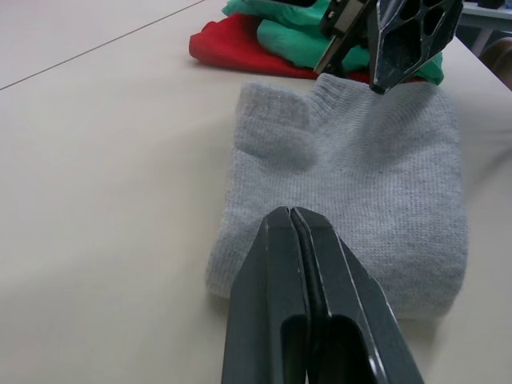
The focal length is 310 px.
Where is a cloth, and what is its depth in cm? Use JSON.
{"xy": [346, 152], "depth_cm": 13.2}
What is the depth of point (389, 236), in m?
0.097
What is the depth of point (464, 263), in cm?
8.8
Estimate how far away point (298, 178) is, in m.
0.119
